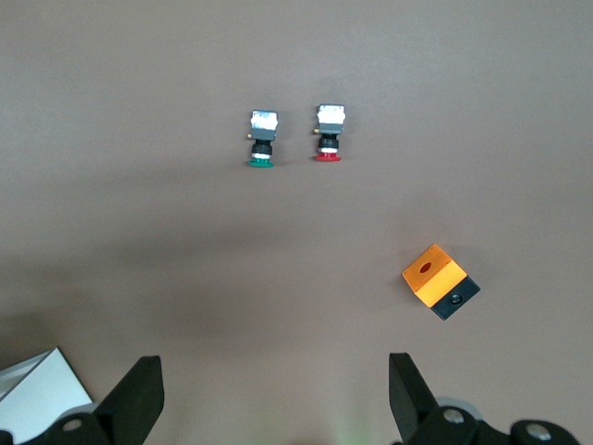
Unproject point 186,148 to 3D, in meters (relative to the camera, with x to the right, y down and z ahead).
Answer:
(-0.161, -0.108, 0.565)

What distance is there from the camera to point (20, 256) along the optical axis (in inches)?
24.00

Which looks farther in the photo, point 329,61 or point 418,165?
point 418,165

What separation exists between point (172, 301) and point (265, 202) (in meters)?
0.226

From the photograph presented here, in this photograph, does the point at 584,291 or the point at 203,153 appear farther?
the point at 584,291

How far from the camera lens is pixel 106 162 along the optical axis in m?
0.571

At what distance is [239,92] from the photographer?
54.4cm

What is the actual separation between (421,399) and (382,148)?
486 millimetres

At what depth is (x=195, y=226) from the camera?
0.598 m

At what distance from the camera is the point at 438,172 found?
57.4 centimetres

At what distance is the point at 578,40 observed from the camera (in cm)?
52.2

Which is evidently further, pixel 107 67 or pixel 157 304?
pixel 157 304

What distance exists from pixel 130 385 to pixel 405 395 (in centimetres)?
9.2

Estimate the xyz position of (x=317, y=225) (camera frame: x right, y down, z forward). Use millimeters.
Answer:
(33, 5, 597)

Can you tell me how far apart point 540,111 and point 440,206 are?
0.196 meters

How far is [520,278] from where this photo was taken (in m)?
0.620

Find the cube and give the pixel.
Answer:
(439, 281)

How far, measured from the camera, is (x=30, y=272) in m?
0.617
